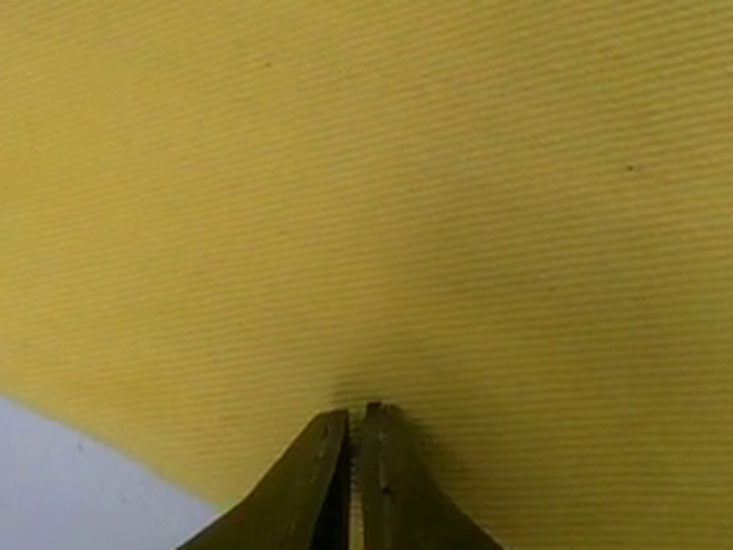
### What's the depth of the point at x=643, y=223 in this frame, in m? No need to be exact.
The distance between the lens and the point at x=643, y=223 is 0.13m.

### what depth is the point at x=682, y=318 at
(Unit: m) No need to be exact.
Looking through the camera, the point at x=682, y=318 is about 0.13m away.

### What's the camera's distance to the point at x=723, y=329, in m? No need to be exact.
The camera is separated from the point at x=723, y=329 by 0.13m.

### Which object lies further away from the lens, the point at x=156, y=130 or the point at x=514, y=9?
Comparing the point at x=514, y=9 and the point at x=156, y=130, the more distant object is the point at x=156, y=130.

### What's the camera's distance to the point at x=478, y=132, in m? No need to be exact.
Seen from the camera, the point at x=478, y=132 lies at a depth of 0.13m.

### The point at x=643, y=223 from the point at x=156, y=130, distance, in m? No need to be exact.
The 3D distance between the point at x=643, y=223 and the point at x=156, y=130 comes to 0.07m.

